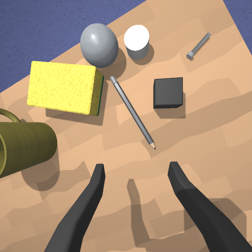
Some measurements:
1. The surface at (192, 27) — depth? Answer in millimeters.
190
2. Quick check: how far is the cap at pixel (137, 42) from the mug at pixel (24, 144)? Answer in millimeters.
218
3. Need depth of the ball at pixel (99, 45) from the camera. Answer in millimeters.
162
